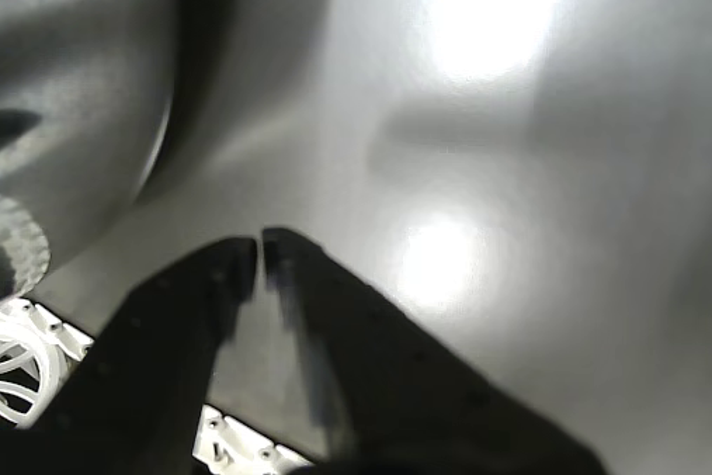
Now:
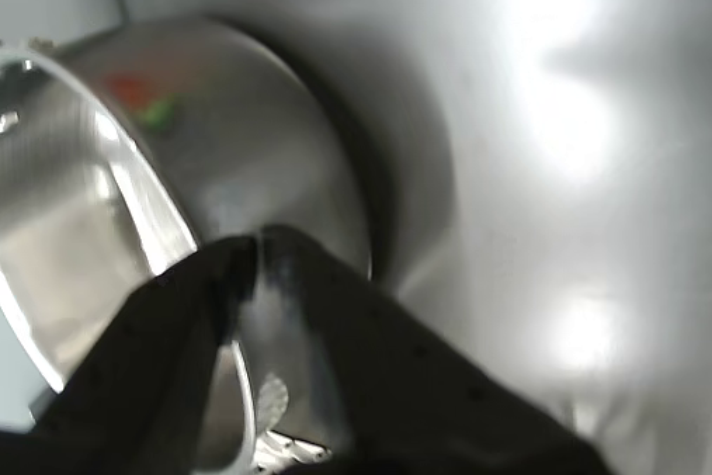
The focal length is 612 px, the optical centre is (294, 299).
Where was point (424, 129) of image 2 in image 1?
out of view
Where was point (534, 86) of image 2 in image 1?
out of view
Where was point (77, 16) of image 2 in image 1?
out of view
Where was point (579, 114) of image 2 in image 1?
out of view
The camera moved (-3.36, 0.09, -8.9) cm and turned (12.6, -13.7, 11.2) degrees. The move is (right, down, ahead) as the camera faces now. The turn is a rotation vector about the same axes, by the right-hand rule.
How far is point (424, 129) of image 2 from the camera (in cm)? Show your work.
Same point in image 1: out of view, so can't triangulate
Depth ≈ 22.1 cm
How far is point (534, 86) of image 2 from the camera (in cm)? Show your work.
Same point in image 1: out of view, so can't triangulate
Depth ≈ 18.3 cm
